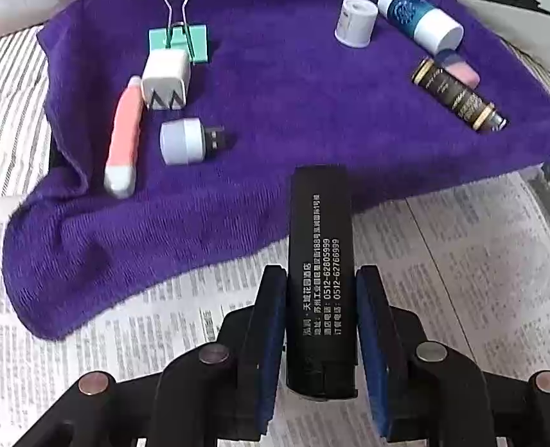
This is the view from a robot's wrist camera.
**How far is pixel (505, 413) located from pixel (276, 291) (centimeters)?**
Around 6.7 cm, point to point.

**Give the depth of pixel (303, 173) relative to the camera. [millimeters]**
Pixel (303, 173) sits about 140 mm away.

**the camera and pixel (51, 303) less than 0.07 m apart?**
nope

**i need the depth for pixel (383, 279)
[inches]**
Somewhere near 7.6 in.

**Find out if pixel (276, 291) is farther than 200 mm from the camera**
nope

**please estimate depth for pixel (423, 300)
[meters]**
That's 0.189 m.

